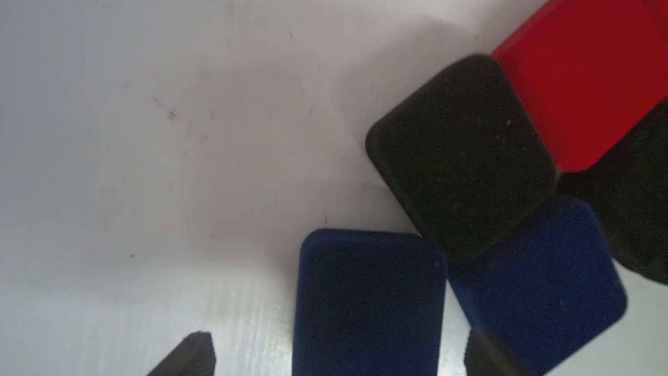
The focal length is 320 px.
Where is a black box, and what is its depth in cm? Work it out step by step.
Position in the image: (463, 158)
Endpoints: (418, 88), (512, 227)
Span in the image = sqrt((512 - 418)^2 + (227 - 88)^2) = 168 px
Physical span: about 6.1 cm
Depth = focal length * physical span / span in the image = 320 * 6.1 / 168 = 11.6 cm
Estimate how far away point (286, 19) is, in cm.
12.7
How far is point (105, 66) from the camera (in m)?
0.120
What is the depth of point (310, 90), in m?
0.130
